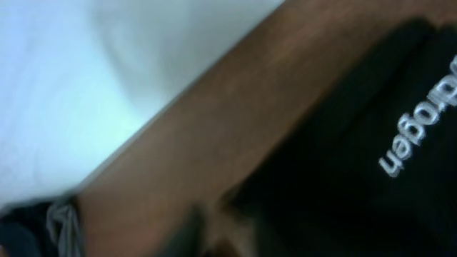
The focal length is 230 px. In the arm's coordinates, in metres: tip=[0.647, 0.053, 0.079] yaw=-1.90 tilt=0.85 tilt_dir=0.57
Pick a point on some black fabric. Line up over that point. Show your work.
Black fabric: pixel (332, 205)
Where the gripper would land: (304, 187)
Gap right in the image ≈ 0.018 m
Gap up in the image ≈ -0.010 m
Image right, in the arm's axes = (cos(yaw), sin(yaw)) = (cos(-1.90), sin(-1.90)) = (-0.323, -0.946)
Image up, in the arm's axes = (-sin(yaw), cos(yaw)) = (0.946, -0.323)
Move = gap right × image right + gap up × image up = 0.018 × (-0.323, -0.946) + (-0.010) × (0.946, -0.323) = (-0.015, -0.014) m
New position = tip + move = (0.647, 0.053) + (-0.015, -0.014) = (0.632, 0.039) m
Length of the move = √((-0.015)² + (-0.014)²) = 0.021 m
Lined up already (within 0.02 m)? 0.021 ≥ 0.02, so no
